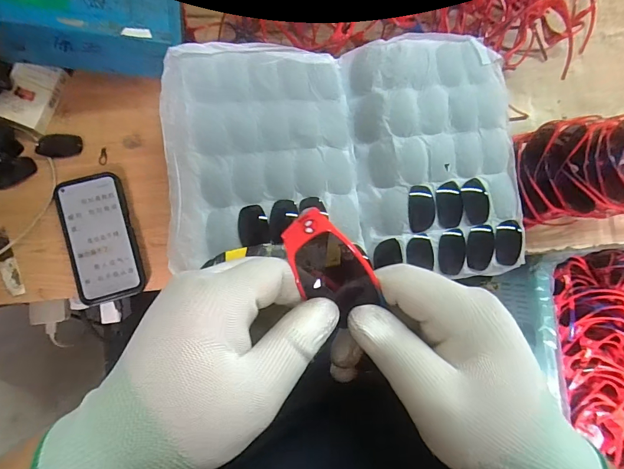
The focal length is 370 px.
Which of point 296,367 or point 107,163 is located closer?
point 296,367

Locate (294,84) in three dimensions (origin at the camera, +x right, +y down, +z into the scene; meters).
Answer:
(-0.020, -0.172, 0.427)

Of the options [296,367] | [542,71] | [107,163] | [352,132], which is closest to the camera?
[296,367]

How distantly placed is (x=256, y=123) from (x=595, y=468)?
39.0 centimetres

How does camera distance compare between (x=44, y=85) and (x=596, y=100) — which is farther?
(x=596, y=100)

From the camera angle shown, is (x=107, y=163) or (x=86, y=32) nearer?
(x=86, y=32)

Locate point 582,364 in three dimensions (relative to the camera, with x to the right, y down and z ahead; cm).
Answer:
(44.3, 21.2, 60.9)

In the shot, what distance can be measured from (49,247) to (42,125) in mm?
162

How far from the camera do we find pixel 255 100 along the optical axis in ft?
1.37

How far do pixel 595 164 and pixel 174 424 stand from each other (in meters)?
0.62

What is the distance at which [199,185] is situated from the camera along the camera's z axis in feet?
1.33

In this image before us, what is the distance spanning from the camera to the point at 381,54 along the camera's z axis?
44.4 cm

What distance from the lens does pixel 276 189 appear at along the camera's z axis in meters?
0.43

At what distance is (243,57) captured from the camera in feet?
1.35

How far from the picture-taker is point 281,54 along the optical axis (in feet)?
1.42

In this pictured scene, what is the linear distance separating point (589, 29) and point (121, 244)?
779mm

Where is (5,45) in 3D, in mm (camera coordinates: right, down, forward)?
(-335, -206, 405)

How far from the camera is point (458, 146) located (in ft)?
1.49

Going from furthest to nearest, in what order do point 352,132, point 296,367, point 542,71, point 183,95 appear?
point 542,71 → point 352,132 → point 183,95 → point 296,367

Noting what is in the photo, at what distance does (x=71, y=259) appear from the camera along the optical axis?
0.48 meters

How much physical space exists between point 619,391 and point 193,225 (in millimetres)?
763

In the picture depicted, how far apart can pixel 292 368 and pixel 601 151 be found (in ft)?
1.89

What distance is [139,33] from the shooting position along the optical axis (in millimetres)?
428
